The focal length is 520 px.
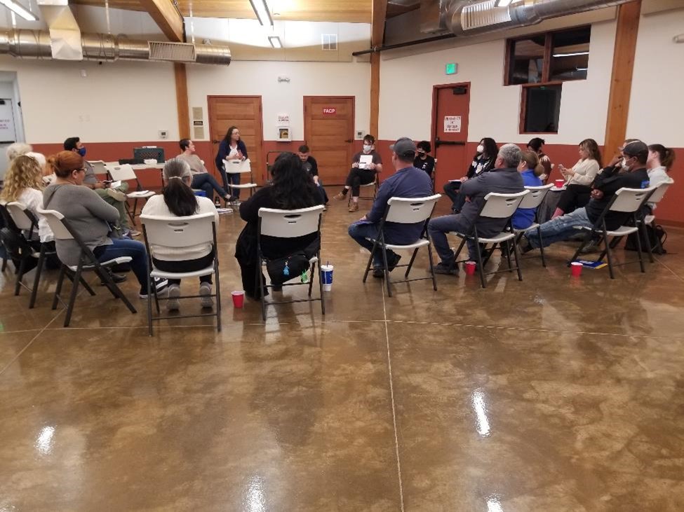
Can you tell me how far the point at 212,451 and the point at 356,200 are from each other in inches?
251

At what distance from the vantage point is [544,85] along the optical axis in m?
7.91

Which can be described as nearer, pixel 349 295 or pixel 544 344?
pixel 544 344

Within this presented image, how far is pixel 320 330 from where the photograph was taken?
3.51 metres

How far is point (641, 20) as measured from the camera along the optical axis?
662 cm

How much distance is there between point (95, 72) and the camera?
9.92m

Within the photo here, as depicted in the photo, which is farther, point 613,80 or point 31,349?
point 613,80

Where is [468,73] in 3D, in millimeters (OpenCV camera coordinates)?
(2195, -3153, 8953)

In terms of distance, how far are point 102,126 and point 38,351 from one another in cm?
815

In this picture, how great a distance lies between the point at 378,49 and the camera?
10.5 m

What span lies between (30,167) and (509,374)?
3877 millimetres

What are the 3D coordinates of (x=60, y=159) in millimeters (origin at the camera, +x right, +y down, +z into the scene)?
(-1879, -647, 3459)

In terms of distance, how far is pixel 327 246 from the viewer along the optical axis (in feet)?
19.2

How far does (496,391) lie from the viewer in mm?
2717

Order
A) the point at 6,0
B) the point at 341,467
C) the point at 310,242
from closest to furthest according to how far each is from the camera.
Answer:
the point at 341,467, the point at 310,242, the point at 6,0

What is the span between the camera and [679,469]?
210 centimetres

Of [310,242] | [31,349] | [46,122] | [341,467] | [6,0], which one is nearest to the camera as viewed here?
[341,467]

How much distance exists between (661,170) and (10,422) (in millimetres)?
5723

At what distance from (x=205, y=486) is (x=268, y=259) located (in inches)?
76.9

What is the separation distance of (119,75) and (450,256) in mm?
8316

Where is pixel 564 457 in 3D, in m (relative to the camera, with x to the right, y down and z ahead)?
(0.93, 0.85, 2.18)

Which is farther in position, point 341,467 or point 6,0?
point 6,0

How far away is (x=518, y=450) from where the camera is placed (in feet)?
7.31
